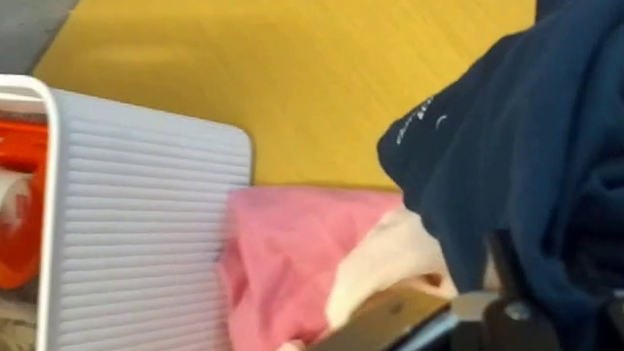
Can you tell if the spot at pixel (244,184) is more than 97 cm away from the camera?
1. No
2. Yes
1

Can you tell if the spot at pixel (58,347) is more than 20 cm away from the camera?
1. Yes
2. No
1

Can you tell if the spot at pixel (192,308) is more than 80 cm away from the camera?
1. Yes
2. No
2

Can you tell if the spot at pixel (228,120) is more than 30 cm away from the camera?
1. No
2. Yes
2

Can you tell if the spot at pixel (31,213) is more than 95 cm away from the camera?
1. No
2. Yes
1

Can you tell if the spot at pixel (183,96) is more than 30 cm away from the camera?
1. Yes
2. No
1

